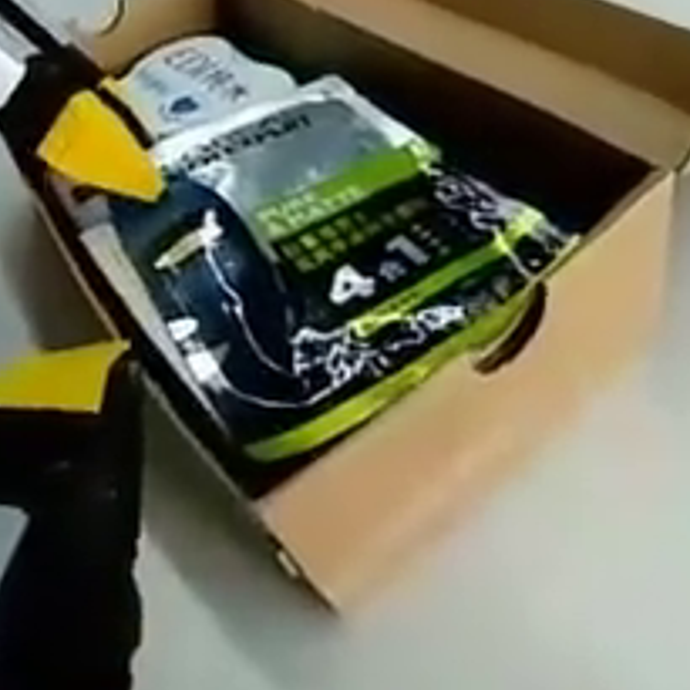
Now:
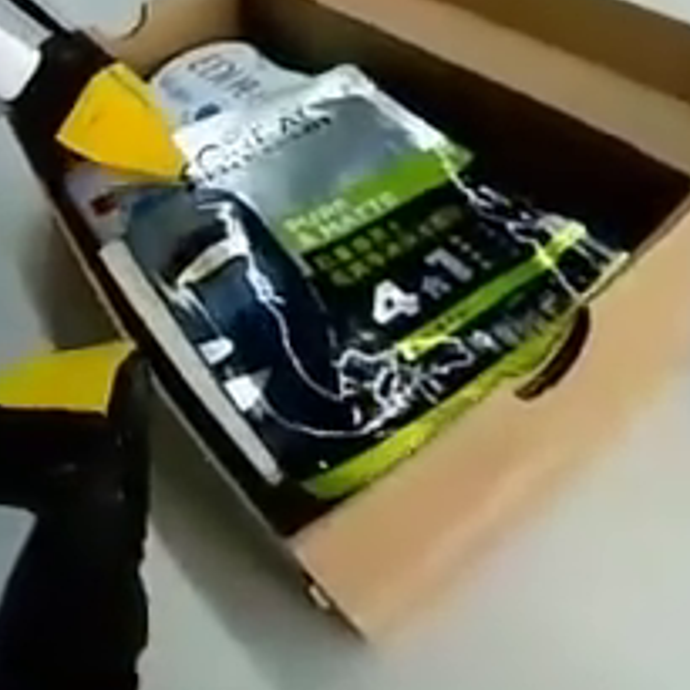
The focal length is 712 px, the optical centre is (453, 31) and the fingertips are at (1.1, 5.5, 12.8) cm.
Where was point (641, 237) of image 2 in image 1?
[594, 220]
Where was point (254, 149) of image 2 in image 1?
[231, 143]
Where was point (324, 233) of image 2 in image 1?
[291, 223]
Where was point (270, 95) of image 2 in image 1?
[248, 93]
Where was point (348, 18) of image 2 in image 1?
[321, 13]
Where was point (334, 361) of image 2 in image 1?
[290, 339]
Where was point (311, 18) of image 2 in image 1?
[284, 12]
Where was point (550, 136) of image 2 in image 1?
[515, 127]
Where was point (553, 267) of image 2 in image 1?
[509, 252]
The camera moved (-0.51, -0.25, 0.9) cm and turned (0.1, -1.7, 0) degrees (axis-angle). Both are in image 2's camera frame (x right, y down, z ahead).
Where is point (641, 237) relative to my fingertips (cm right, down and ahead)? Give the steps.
Match in image 1: (594, 220)
Lens distortion: too large to triangulate
Estimated depth ≈ 21.5 cm
Right of the camera ≈ 6.0 cm
Down from the camera ≈ 6.5 cm
Offset = (right, down, depth) − fingertips = (6.0, 6.5, 21.5) − (1.1, 5.5, 12.8) = (4.9, 1.0, 8.7) cm
Between the fingers? no
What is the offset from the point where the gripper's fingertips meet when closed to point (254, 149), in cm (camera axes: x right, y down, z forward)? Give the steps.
Match in image 1: (231, 143)
Lens distortion: small
With the camera's turn undone = (231, 143) rotated by (-0.1, 1.7, 0) degrees = (254, 143)
Disparity in y = 143 − 149 = -6 px, too small to triangulate
Estimated depth ≈ 26.0 cm
Right of the camera ≈ -7.5 cm
Down from the camera ≈ 4.5 cm
Offset = (right, down, depth) − fingertips = (-7.5, 4.5, 26.0) − (1.1, 5.5, 12.8) = (-8.6, -1.0, 13.2) cm
Between the fingers? no
